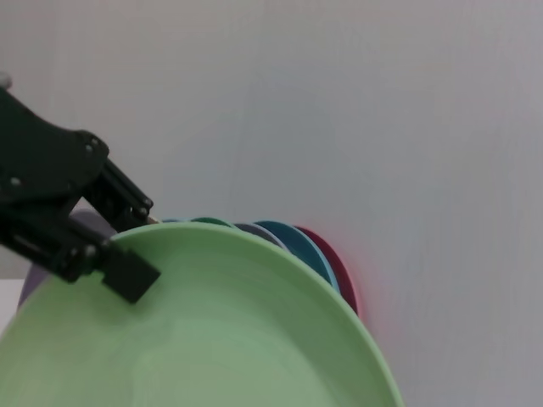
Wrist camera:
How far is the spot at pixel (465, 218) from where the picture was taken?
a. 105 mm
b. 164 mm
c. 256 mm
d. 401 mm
d.
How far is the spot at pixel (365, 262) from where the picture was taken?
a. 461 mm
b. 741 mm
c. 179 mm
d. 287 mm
a.
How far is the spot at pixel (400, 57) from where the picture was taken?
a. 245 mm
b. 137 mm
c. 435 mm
c.
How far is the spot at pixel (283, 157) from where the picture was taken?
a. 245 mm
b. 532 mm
b.
